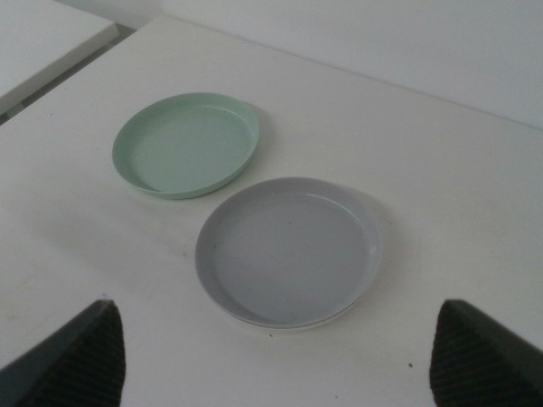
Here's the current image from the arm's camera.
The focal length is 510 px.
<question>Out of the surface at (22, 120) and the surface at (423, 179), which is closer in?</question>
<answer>surface at (423, 179)</answer>
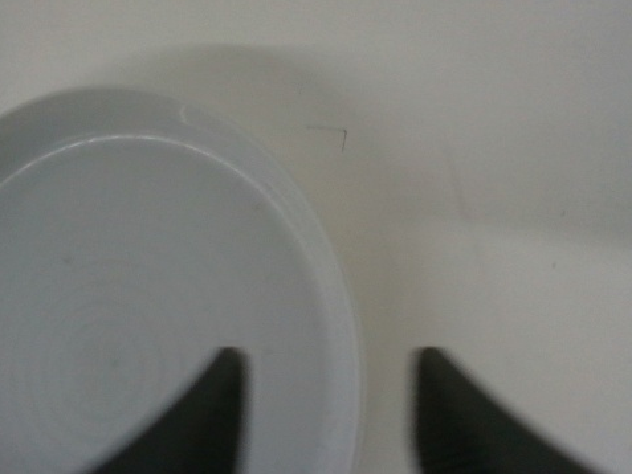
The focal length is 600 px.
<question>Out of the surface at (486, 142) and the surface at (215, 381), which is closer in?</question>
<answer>surface at (215, 381)</answer>
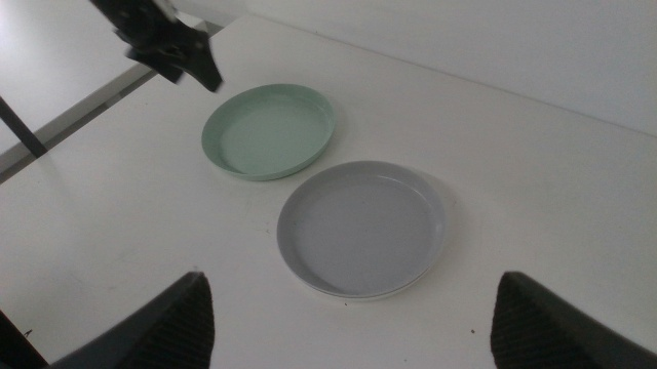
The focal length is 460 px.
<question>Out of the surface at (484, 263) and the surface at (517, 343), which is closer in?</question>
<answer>surface at (517, 343)</answer>
